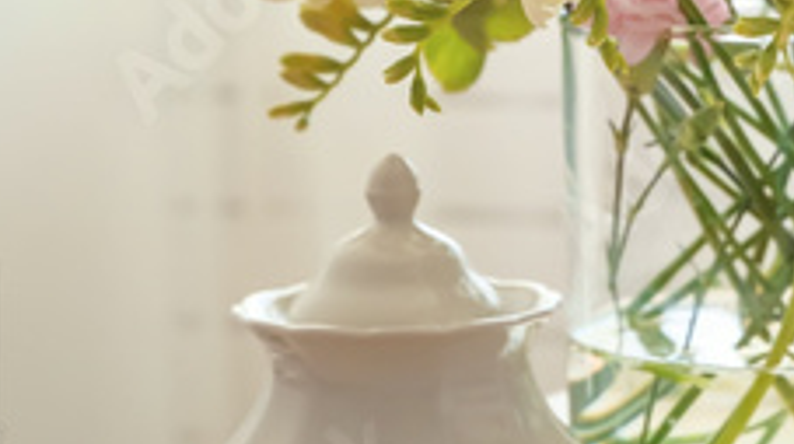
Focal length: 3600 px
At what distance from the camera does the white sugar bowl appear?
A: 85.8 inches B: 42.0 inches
B
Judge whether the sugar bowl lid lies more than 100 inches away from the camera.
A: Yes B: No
B
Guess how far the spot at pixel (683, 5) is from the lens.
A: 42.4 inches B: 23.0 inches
A
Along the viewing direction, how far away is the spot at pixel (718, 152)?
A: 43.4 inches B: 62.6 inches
A
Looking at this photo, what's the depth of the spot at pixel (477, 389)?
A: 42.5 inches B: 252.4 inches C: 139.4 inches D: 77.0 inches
A
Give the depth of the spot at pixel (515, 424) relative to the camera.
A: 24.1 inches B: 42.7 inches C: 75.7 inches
B
